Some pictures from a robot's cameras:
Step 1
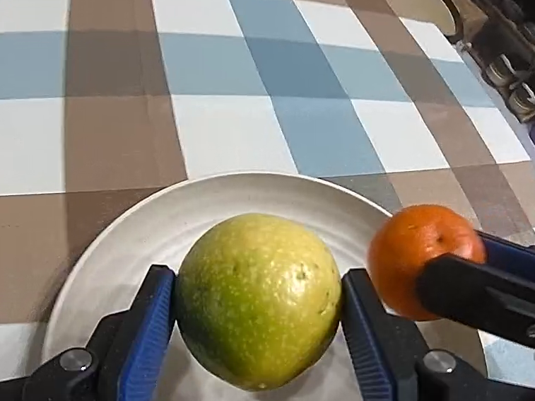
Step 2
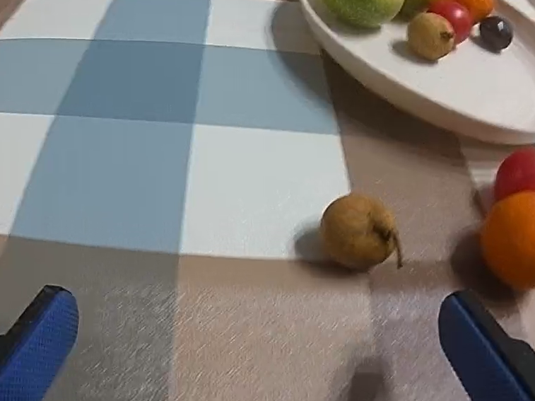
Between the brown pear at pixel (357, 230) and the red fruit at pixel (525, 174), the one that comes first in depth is the brown pear.
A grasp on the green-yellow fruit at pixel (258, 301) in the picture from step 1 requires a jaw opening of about 44 mm.
